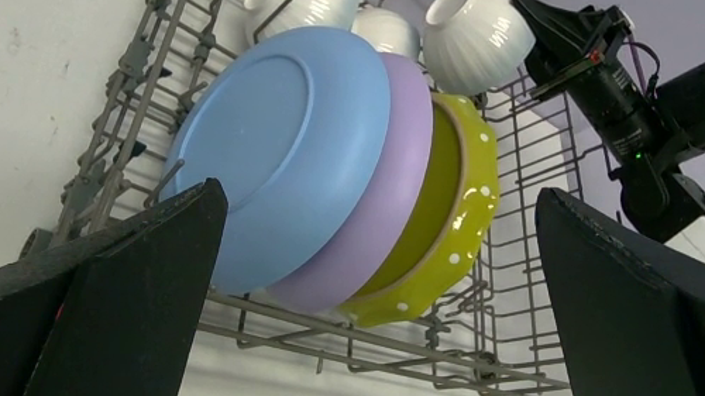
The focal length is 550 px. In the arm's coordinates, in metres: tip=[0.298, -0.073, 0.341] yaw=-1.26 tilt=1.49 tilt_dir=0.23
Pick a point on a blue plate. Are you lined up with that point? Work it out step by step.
Blue plate: pixel (291, 124)
Spot straight below the gripper: (15, 354)
Gap right in the picture ≈ 0.059 m
Gap up in the picture ≈ 0.118 m
Picture right, in the arm's axes = (cos(yaw), sin(yaw)) = (cos(-1.26), sin(-1.26)) = (0.306, -0.952)
Picture up, in the arm's axes = (-sin(yaw), cos(yaw)) = (0.952, 0.306)
Move = gap right * picture right + gap up * picture up = 0.059 * (0.306, -0.952) + 0.118 * (0.952, 0.306) = (0.130, -0.020) m
New position = tip + move = (0.298, -0.073) + (0.130, -0.020) = (0.428, -0.093) m
Distance to move = sqrt(0.130^2 + (-0.020)^2) = 0.132 m
Lined up (within 0.02 m)? 0.132 >= 0.02, so no
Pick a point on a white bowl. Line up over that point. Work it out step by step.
White bowl: pixel (478, 40)
Spot straight below the gripper: (15, 354)
Gap right in the picture ≈ 0.216 m
Gap up in the picture ≈ 0.270 m
Picture right, in the arm's axes = (cos(yaw), sin(yaw)) = (cos(-1.26), sin(-1.26)) = (0.306, -0.952)
Picture up, in the arm's axes = (-sin(yaw), cos(yaw)) = (0.952, 0.306)
Move = gap right * picture right + gap up * picture up = 0.216 * (0.306, -0.952) + 0.270 * (0.952, 0.306) = (0.323, -0.123) m
New position = tip + move = (0.298, -0.073) + (0.323, -0.123) = (0.621, -0.196) m
Distance to move = sqrt(0.323^2 + (-0.123)^2) = 0.346 m
Lined up to begin with (within 0.02 m)? 0.346 >= 0.02, so no
